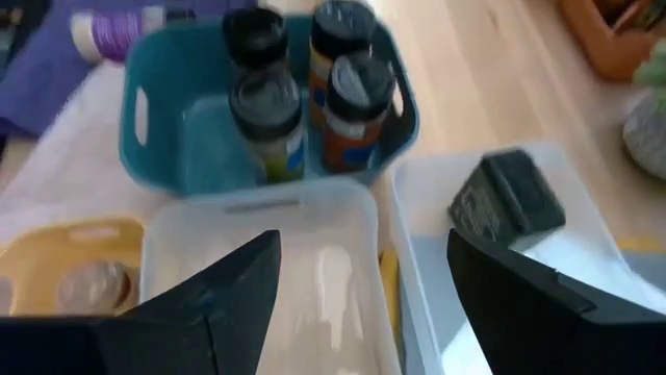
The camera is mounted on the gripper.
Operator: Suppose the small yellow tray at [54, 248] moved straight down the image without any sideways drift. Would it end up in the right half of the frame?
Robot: No
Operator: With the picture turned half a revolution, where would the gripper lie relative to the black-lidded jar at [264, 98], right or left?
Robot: Left
